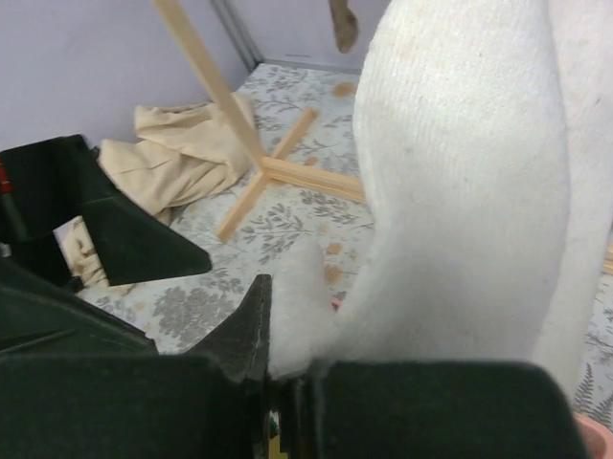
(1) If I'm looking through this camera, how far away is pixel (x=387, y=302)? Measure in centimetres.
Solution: 8.2 cm.
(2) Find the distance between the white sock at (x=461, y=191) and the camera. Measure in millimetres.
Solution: 87 mm.
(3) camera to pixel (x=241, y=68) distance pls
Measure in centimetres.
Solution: 90.6 cm.
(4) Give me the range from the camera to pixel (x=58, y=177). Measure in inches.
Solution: 9.4 in.
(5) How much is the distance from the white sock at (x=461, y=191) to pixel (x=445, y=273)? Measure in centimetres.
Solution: 1.7 cm.
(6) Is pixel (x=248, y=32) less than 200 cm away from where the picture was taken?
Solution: Yes.
